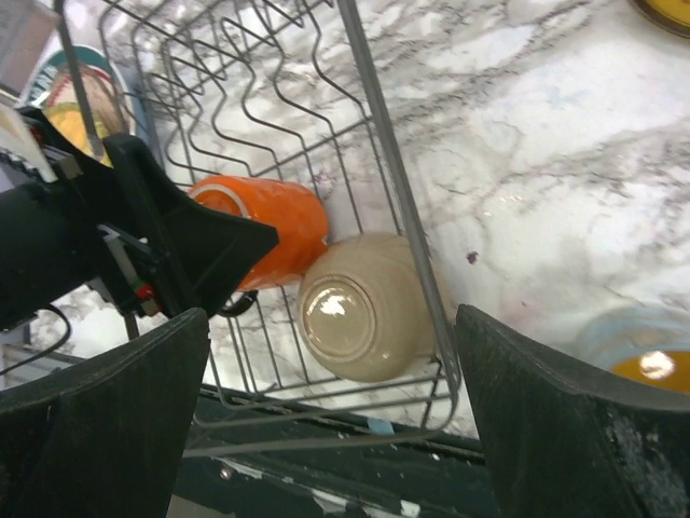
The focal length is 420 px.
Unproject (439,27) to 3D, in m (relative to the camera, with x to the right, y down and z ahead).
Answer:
(0.070, -0.178, 0.320)

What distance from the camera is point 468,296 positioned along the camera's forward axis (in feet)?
1.055

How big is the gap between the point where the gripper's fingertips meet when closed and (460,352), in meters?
0.046

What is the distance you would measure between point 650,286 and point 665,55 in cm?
14.2

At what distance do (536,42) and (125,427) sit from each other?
0.326 m

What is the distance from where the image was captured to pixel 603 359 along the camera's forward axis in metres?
0.192

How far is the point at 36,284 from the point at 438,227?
25.6 cm

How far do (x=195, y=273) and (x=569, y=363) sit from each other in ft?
0.603

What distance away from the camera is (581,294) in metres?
0.285

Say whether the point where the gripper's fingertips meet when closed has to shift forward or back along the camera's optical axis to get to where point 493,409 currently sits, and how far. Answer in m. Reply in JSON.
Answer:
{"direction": "back", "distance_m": 0.040}

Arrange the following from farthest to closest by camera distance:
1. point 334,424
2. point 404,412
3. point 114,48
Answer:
point 114,48
point 334,424
point 404,412

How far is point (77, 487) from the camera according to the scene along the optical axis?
0.076 meters

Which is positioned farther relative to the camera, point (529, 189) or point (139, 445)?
point (529, 189)

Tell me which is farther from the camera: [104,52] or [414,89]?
[104,52]

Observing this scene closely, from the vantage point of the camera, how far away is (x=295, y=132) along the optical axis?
1.265 ft

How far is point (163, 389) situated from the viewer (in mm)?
111

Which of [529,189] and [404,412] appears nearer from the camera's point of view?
[529,189]

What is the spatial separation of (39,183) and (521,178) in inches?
11.19

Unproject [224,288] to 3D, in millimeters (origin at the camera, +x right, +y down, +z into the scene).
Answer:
(-70, 16, 240)

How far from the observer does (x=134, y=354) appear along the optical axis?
0.100m

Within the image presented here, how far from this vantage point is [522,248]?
0.988 ft

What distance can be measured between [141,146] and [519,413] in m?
0.165

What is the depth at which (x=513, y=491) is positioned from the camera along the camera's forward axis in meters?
0.097

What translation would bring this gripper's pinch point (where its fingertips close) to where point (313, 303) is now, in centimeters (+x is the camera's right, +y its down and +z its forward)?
(-1.7, 0.9, 13.6)

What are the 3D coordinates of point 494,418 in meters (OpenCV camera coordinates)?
(0.038, 0.040, 0.109)

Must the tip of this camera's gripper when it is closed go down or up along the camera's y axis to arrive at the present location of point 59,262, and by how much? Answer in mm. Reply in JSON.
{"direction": "up", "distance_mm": 19}

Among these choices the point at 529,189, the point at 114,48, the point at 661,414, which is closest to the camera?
the point at 661,414
